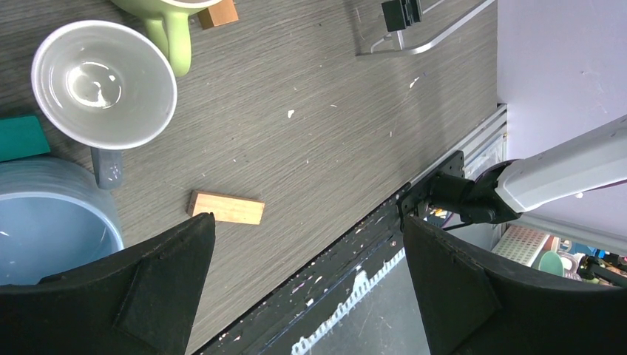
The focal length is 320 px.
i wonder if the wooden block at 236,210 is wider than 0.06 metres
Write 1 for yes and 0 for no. 0
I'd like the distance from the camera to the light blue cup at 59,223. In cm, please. 23.8
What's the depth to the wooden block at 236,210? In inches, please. 12.7
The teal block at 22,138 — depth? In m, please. 0.203
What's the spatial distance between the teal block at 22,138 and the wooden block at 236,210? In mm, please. 172
